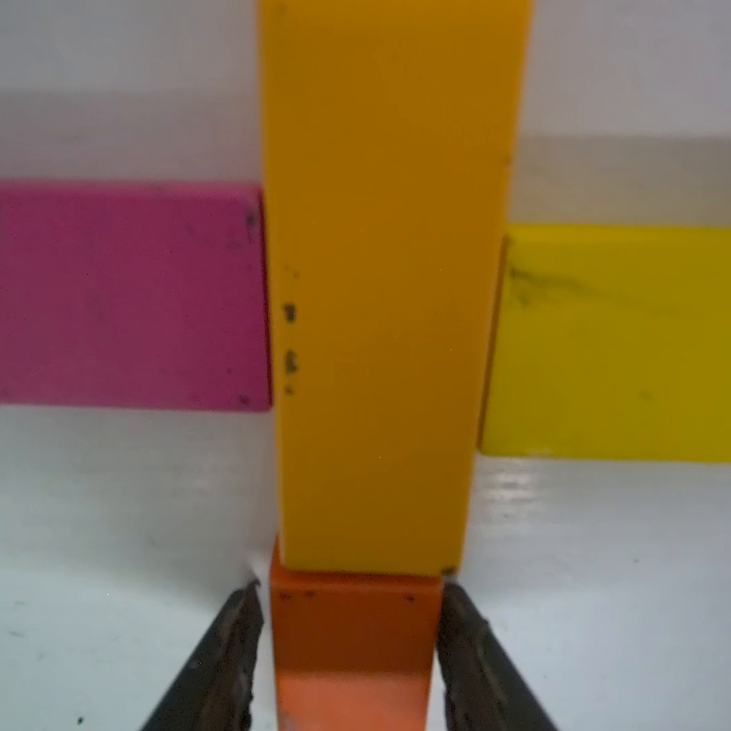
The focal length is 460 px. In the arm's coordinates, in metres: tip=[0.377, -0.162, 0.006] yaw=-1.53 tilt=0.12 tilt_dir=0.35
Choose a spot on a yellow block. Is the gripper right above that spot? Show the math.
Yellow block: at (726, 352)
Going straight down, the gripper lands at: (349, 610)
Gap right in the picture ≈ 0.049 m
Gap up in the picture ≈ 0.059 m
Picture right, in the arm's axes = (cos(yaw), sin(yaw)) = (cos(-1.53), sin(-1.53)) = (0.041, -0.999)
Picture up, in the arm's axes = (-sin(yaw), cos(yaw)) = (0.999, 0.041)
Move = gap right × picture right + gap up × picture up = 0.049 × (0.041, -0.999) + 0.059 × (0.999, 0.041) = (0.061, -0.047) m
Goal = tip + move = (0.377, -0.162) + (0.061, -0.047) = (0.438, -0.209) m
Distance to move = √(0.061² + (-0.047)²) = 0.077 m
Lined up (within 0.02 m)? 0.077 ≥ 0.02, so no
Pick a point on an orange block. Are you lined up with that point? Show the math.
Orange block: at (353, 660)
Going straight down, the gripper lands at: (349, 610)
Gap right in the picture ≈ 0.001 m
Gap up in the picture ≈ 0.005 m, ignoring height (the point only appears below the landing spot because of the viewpoint)
Picture right, in the arm's axes = (cos(yaw), sin(yaw)) = (cos(-1.53), sin(-1.53)) = (0.041, -0.999)
Picture up, in the arm's axes = (-sin(yaw), cos(yaw)) = (0.999, 0.041)
Move = gap right × picture right + gap up × picture up = 0.001 × (0.041, -0.999) + 0.005 × (0.999, 0.041) = (0.005, -0.001) m
Goal = tip + move = (0.377, -0.162) + (0.005, -0.001) = (0.382, -0.163) m
Distance to move = √(0.005² + (-0.001)²) = 0.005 m
Lined up (within 0.02 m)? 0.005 < 0.02, so yes
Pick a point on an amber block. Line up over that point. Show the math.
Amber block: at (387, 267)
Going straight down, the gripper lands at: (349, 610)
Gap right in the picture ≈ 0.005 m
Gap up in the picture ≈ 0.070 m
Picture right, in the arm's axes = (cos(yaw), sin(yaw)) = (cos(-1.53), sin(-1.53)) = (0.041, -0.999)
Picture up, in the arm's axes = (-sin(yaw), cos(yaw)) = (0.999, 0.041)
Move = gap right × picture right + gap up × picture up = 0.005 × (0.041, -0.999) + 0.070 × (0.999, 0.041) = (0.070, -0.002) m
Goal = tip + move = (0.377, -0.162) + (0.070, -0.002) = (0.447, -0.164) m
Distance to move = √(0.070² + (-0.002)²) = 0.070 m
Lined up before moving (within 0.02 m)? 0.070 ≥ 0.02, so no
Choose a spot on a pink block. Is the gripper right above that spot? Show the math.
Pink block: at (42, 295)
Going straight down, the gripper lands at: (349, 610)
Gap right in the picture ≈ -0.040 m
Gap up in the picture ≈ 0.066 m
Picture right, in the arm's axes = (cos(yaw), sin(yaw)) = (cos(-1.53), sin(-1.53)) = (0.041, -0.999)
Picture up, in the arm's axes = (-sin(yaw), cos(yaw)) = (0.999, 0.041)
Move = gap right × picture right + gap up × picture up = -0.040 × (0.041, -0.999) + 0.066 × (0.999, 0.041) = (0.064, 0.043) m
Goal = tip + move = (0.377, -0.162) + (0.064, 0.043) = (0.441, -0.119) m
Distance to move = √(0.064² + 0.043²) = 0.077 m
Lined up (within 0.02 m)? 0.077 ≥ 0.02, so no
